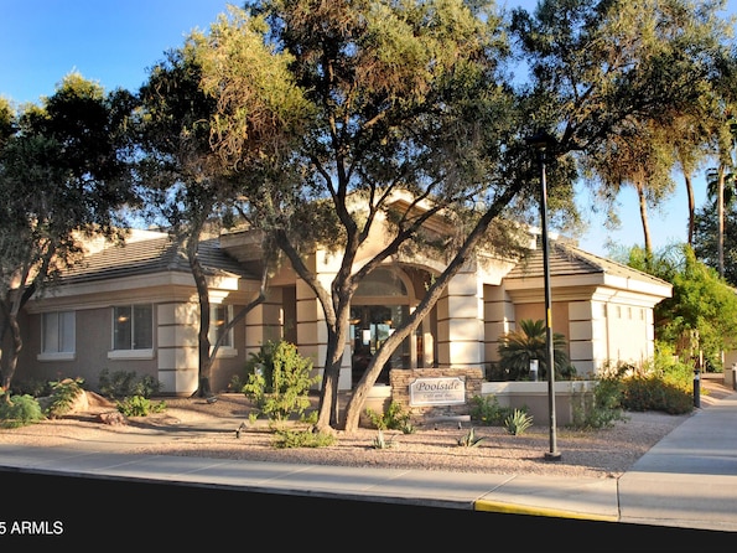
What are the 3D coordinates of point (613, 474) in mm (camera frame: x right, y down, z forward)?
(3489, 2811, 10829)

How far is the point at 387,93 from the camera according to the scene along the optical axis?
1423 cm

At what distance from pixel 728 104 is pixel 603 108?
219 centimetres

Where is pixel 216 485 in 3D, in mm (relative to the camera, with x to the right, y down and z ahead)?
(-2177, 2982, 10862)

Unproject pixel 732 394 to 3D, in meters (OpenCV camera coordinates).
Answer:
(12.40, 4.03, 25.94)

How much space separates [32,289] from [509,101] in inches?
540

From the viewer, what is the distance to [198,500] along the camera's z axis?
9924 millimetres

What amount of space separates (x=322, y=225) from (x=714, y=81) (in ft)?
27.8

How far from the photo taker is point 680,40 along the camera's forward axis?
13.4 metres

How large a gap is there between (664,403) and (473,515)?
39.3 feet

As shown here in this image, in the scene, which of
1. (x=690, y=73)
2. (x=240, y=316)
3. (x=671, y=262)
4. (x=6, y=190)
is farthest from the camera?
(x=671, y=262)

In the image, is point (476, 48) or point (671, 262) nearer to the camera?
point (476, 48)

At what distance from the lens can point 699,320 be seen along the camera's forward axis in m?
27.4

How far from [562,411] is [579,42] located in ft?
24.1

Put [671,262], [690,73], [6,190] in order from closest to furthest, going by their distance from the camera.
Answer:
[690,73]
[6,190]
[671,262]

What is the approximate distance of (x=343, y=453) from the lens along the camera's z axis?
1292cm

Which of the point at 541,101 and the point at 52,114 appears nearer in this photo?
the point at 541,101

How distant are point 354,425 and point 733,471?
7.19 m

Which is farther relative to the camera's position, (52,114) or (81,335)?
(81,335)

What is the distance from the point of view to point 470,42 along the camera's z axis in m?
14.4

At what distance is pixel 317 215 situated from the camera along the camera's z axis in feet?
56.6

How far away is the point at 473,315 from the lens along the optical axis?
70.4ft

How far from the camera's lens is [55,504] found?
968 centimetres
